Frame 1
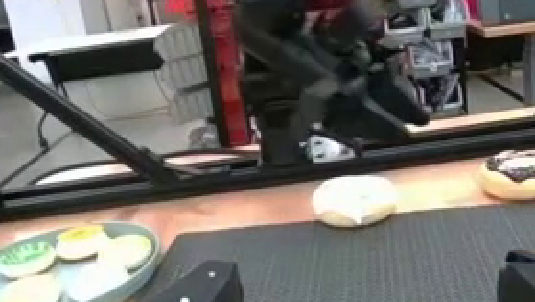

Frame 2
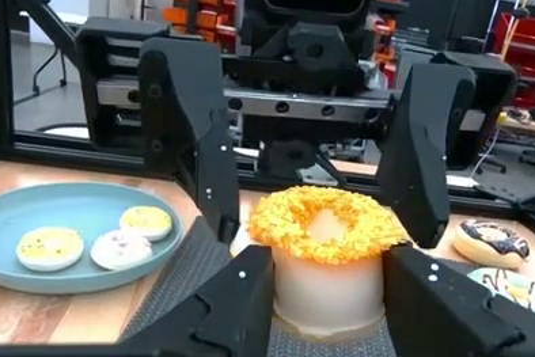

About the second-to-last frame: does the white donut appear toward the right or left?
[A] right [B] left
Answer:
[A] right
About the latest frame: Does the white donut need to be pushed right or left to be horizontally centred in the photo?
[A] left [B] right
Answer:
[B] right
